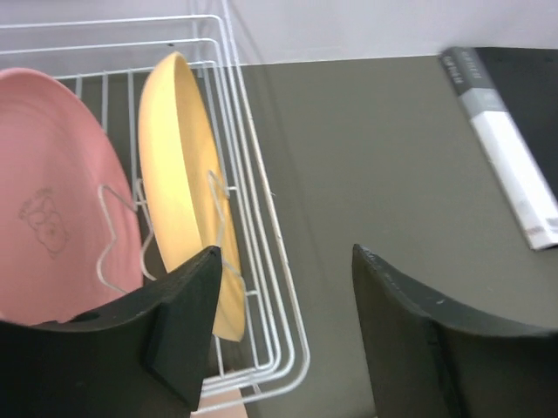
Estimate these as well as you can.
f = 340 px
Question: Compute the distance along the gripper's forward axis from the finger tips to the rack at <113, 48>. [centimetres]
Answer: Looks like 32.6 centimetres.

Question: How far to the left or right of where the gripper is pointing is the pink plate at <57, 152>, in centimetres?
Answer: Estimate: 16.8 centimetres to the left.

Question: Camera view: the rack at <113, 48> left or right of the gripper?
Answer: It's left for the rack at <113, 48>.

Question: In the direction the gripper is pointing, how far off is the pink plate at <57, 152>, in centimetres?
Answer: About 10.8 centimetres.

